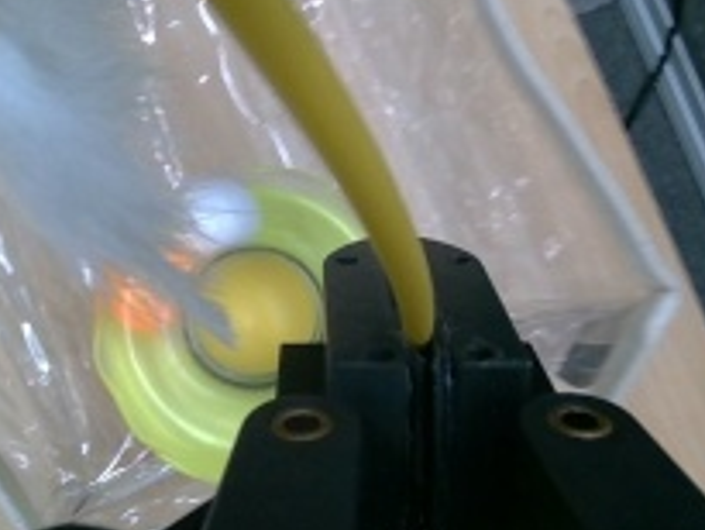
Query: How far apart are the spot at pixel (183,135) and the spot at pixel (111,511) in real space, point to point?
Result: 19.0 cm
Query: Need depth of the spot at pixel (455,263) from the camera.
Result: 11.4 cm
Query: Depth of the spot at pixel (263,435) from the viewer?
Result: 7.2 cm
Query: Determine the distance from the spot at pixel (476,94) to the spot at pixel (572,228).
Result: 9.8 cm
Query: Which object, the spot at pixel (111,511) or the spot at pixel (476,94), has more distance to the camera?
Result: the spot at pixel (476,94)
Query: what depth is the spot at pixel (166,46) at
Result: 38.4 cm
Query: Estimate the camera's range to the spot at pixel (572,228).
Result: 44.6 cm
